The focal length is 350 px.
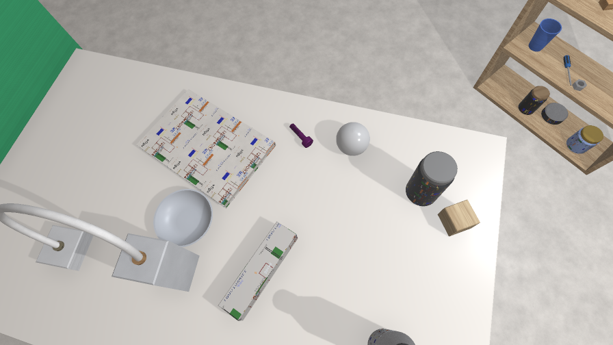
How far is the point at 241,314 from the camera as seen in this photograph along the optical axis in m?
0.580

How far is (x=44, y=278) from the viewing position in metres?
0.659

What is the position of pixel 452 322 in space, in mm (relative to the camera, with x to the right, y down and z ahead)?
(246, 253, 592)

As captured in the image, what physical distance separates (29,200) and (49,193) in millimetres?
41

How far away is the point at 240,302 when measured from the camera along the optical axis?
587mm

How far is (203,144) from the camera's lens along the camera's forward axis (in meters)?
0.731

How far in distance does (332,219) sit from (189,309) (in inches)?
11.94

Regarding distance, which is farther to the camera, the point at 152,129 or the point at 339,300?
the point at 152,129

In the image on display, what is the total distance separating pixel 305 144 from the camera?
0.714 metres

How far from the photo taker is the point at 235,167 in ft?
2.319

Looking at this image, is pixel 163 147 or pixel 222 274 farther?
pixel 163 147

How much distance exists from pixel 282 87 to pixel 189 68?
17.80 inches

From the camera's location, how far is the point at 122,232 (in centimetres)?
68.5

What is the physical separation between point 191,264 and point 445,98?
126.6cm

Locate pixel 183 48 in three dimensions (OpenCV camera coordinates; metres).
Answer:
(-0.585, -0.592, 1.675)

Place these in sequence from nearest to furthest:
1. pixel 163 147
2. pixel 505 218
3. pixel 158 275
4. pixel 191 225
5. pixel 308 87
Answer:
pixel 158 275
pixel 191 225
pixel 163 147
pixel 505 218
pixel 308 87

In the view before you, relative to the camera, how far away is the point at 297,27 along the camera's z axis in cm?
168.4
